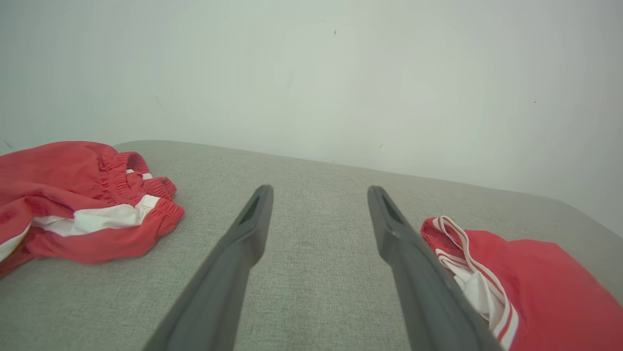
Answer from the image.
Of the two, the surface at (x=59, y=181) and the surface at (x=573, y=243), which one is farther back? surface at (x=573, y=243)
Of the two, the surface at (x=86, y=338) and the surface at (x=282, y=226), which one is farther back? surface at (x=282, y=226)
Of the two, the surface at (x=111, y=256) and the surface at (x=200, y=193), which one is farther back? surface at (x=200, y=193)
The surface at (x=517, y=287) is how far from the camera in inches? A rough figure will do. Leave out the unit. 8
